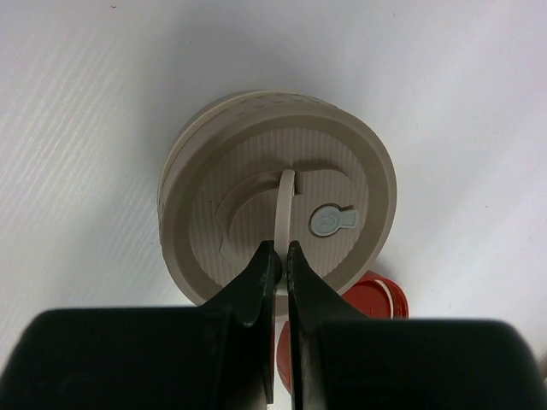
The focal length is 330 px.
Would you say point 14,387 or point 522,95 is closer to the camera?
point 14,387

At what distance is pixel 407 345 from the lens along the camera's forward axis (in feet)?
0.104

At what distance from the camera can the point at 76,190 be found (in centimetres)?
18.9

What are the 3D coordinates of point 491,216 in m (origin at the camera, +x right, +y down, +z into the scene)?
(0.182, 0.009, 0.283)

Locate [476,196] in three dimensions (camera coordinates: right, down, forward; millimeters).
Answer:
(162, -8, 270)

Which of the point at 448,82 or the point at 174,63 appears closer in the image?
the point at 174,63

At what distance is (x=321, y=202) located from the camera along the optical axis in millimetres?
154

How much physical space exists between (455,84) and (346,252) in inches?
5.87

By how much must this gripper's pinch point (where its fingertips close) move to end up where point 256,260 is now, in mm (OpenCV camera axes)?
(-8, 0, -35)

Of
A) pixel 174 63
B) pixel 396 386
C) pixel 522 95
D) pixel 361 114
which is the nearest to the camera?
pixel 396 386

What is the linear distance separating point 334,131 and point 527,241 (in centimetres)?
27.2

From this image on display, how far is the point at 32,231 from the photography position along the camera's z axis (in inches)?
7.52

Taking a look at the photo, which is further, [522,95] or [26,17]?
[522,95]

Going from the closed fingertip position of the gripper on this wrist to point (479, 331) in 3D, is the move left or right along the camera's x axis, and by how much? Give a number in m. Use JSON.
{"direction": "right", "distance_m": 0.019}

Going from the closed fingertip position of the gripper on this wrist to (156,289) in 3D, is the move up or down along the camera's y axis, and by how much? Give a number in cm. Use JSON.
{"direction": "down", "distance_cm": 3.8}

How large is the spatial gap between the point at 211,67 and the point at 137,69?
39 mm

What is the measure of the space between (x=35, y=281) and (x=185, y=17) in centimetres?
17.9

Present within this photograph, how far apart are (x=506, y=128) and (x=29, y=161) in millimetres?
319

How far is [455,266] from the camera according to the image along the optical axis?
0.963 feet

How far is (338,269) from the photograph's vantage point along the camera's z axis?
17.2 cm

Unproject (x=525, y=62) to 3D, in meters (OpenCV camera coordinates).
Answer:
(0.176, -0.102, 0.235)

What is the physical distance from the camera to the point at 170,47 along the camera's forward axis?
6.91 inches

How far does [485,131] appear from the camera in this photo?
248mm

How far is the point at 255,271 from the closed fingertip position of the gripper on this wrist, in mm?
46

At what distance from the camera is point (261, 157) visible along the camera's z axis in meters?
0.144

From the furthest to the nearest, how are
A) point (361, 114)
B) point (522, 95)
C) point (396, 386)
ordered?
1. point (522, 95)
2. point (361, 114)
3. point (396, 386)

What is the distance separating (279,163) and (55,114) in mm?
124
